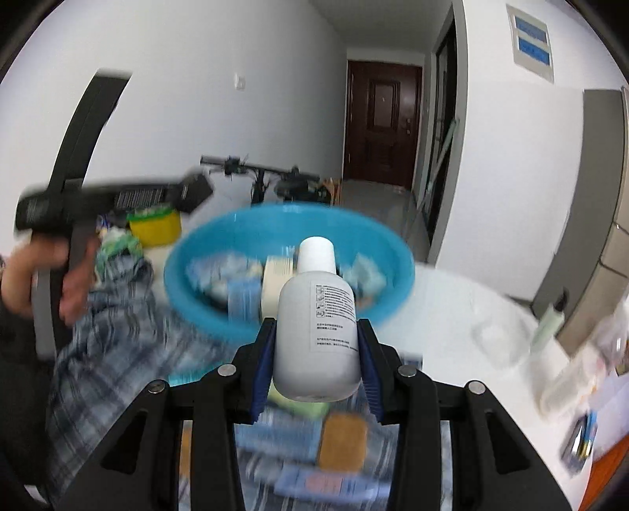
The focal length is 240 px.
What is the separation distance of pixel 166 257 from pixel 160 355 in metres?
0.29

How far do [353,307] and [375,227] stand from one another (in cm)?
30.1

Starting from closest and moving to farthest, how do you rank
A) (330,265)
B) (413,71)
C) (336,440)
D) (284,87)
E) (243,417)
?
(243,417), (330,265), (336,440), (284,87), (413,71)

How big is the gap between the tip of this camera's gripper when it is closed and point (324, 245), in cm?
5.0

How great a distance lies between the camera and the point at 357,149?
3.71m

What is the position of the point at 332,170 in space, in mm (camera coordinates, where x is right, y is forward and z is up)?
(293, 3423, 1382)

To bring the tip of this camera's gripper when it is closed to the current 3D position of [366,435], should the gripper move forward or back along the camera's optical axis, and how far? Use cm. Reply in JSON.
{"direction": "forward", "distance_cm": 5.6}

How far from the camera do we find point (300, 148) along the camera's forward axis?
2128mm

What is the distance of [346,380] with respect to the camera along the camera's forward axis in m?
0.10

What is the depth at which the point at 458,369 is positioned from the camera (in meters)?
0.26

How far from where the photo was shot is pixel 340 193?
3268mm

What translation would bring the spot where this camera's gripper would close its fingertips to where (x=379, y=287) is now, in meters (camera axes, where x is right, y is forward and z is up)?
(0.093, 0.203, 0.002)

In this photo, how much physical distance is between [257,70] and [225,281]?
1518 mm

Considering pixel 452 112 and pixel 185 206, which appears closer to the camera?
pixel 185 206

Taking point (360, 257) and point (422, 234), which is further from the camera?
point (422, 234)

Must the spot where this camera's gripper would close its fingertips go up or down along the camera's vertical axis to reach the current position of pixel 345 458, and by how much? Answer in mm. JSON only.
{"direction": "down", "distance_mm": 143}

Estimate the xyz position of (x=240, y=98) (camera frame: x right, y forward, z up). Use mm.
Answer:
(-418, 1102, 940)

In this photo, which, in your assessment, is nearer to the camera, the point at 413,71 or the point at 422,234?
the point at 422,234

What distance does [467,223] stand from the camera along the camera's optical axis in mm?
1280

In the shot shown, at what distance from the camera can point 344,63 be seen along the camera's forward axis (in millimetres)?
2763

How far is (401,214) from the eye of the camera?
111.72 inches

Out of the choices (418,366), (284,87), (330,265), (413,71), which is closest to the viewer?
(330,265)

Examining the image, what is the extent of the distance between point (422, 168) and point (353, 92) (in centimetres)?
174.1

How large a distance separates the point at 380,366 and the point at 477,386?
0.04 meters

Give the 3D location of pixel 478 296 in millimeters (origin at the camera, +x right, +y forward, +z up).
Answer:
(325, 391, -66)

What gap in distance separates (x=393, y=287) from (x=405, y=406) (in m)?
0.23

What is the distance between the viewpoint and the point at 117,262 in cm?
38.9
